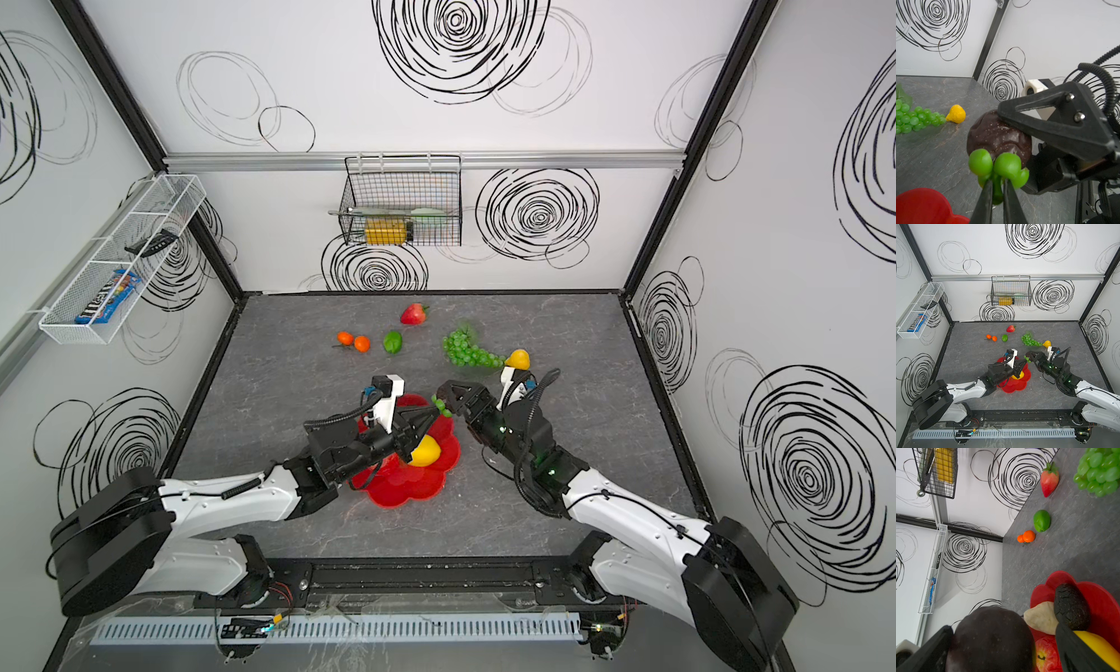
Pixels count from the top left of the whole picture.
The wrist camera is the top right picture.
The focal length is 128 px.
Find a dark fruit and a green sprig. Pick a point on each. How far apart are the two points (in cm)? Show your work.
Dark fruit: at (994, 134), depth ~ 10.1 cm
Green sprig: at (1007, 166), depth ~ 8.8 cm
Offset in the image plane ~ 2.0 cm
Depth offset = 10.1 - 8.8 = 1.3 cm
Total distance = sqrt(offset in the image plane**2 + depth offset**2) = sqrt(2.0**2 + 1.3**2) = 2.4 cm
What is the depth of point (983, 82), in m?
0.833
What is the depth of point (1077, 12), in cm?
51.0
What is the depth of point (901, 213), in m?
0.184
